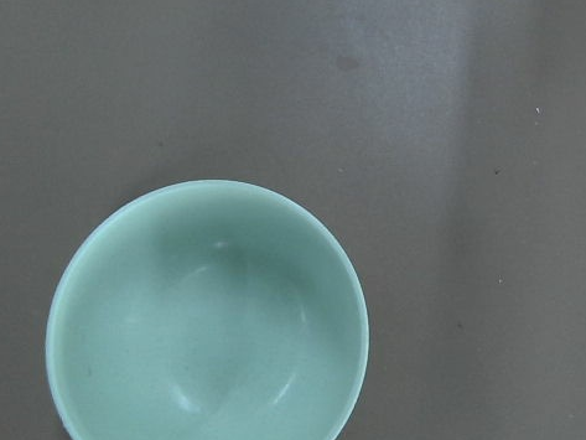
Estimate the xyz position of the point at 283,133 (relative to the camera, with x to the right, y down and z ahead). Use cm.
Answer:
(-0.5, -4.8, 31.6)

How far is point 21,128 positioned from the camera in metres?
0.320

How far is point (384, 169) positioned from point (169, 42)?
14.0cm

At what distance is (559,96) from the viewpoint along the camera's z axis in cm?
31.5

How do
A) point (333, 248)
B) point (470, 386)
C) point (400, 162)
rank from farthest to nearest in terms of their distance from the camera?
point (400, 162), point (470, 386), point (333, 248)

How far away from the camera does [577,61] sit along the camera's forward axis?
31.8 cm

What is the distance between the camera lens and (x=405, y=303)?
29.8 centimetres

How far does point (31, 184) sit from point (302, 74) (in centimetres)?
15.7

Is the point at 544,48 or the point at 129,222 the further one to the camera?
the point at 544,48

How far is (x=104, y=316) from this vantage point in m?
0.272

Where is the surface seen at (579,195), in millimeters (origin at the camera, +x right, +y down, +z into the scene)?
(156, -14, 305)

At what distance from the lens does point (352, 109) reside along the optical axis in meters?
0.317

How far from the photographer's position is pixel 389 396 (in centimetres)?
29.0

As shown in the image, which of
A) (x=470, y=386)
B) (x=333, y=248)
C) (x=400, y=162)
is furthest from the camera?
(x=400, y=162)

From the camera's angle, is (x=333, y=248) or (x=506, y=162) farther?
(x=506, y=162)

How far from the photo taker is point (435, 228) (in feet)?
0.998

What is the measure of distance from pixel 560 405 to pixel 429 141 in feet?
0.507

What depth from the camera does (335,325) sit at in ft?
0.869

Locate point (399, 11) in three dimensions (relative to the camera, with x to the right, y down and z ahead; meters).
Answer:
(0.061, -0.119, 0.326)

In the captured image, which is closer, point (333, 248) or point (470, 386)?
point (333, 248)

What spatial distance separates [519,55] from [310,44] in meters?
0.119

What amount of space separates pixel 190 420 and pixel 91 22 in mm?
223

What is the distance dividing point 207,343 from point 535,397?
170 mm
